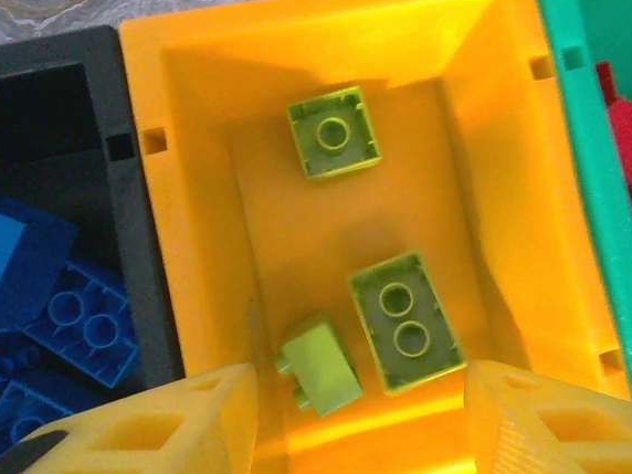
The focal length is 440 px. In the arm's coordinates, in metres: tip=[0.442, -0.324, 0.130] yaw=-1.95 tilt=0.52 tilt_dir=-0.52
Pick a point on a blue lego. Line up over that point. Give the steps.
Blue lego: at (32, 239)
Going straight down, the gripper lands at: (341, 317)
Error right in the image ≈ -0.106 m
Error up in the image ≈ 0.034 m
Image right, in the arm's axes = (cos(yaw), sin(yaw)) = (cos(-1.95), sin(-1.95)) = (-0.370, -0.929)
Image up, in the arm's axes = (-sin(yaw), cos(yaw)) = (0.929, -0.370)
Move = error right × image right + error up × image up = -0.106 × (-0.370, -0.929) + 0.034 × (0.929, -0.370) = (0.071, 0.086) m
New position = tip + move = (0.442, -0.324) + (0.071, 0.086) = (0.513, -0.238) m
Distance to move = √(0.071² + 0.086²) = 0.112 m
Lined up to begin with (within 0.02 m)? 0.112 ≥ 0.02, so no
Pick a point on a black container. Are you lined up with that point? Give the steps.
Black container: at (66, 150)
Going straight down, the gripper lands at: (341, 317)
Error right in the image ≈ -0.116 m
Error up in the image ≈ 0.072 m
Image right, in the arm's axes = (cos(yaw), sin(yaw)) = (cos(-1.95), sin(-1.95)) = (-0.370, -0.929)
Image up, in the arm's axes = (-sin(yaw), cos(yaw)) = (0.929, -0.370)
Move = error right × image right + error up × image up = -0.116 × (-0.370, -0.929) + 0.072 × (0.929, -0.370) = (0.110, 0.081) m
New position = tip + move = (0.442, -0.324) + (0.110, 0.081) = (0.552, -0.243) m
Distance to move = √(0.110² + 0.081²) = 0.137 m
Lined up (within 0.02 m)? 0.137 ≥ 0.02, so no
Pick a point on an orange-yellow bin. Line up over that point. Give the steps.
Orange-yellow bin: at (472, 186)
Going straight down, the gripper lands at: (341, 317)
Error right in the image ≈ 0.054 m
Error up in the image ≈ 0.057 m
Image right, in the arm's axes = (cos(yaw), sin(yaw)) = (cos(-1.95), sin(-1.95)) = (-0.370, -0.929)
Image up, in the arm's axes = (-sin(yaw), cos(yaw)) = (0.929, -0.370)
Move = error right × image right + error up × image up = 0.054 × (-0.370, -0.929) + 0.057 × (0.929, -0.370) = (0.033, -0.071) m
New position = tip + move = (0.442, -0.324) + (0.033, -0.071) = (0.475, -0.395) m
Distance to move = √(0.033² + (-0.071)²) = 0.078 m
Lined up to begin with (within 0.02 m)? 0.078 ≥ 0.02, so no
